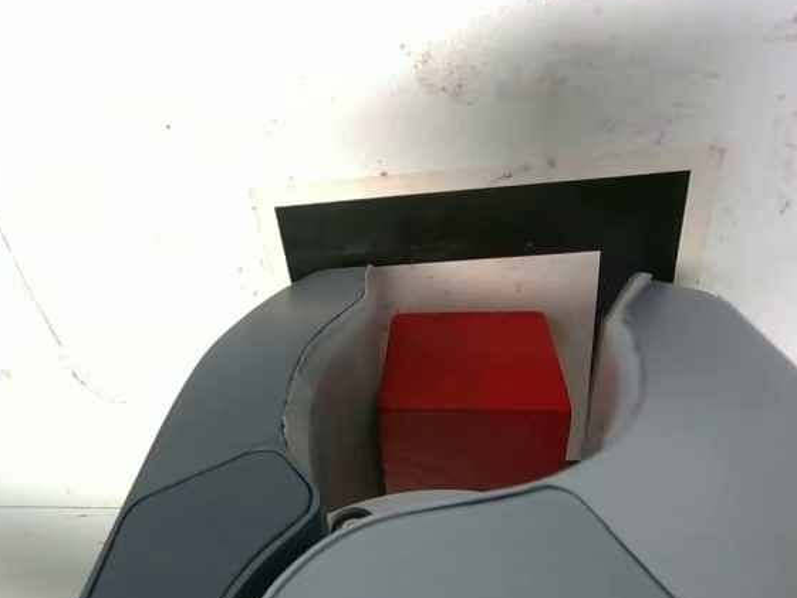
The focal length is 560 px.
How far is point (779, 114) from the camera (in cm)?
11.6
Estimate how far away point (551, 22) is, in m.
0.112
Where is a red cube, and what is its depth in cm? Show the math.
Position in the image: (476, 415)
Opposite edges: (380, 403), (567, 397)
Apparent span = √((567 - 380)² + (403 - 397)²) = 187 px
Actual span ≈ 4.0 cm
Distance from the camera = focal length · actual span / apparent span = 560 · 4.0 / 187 = 12.0 cm
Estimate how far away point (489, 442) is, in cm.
12.0
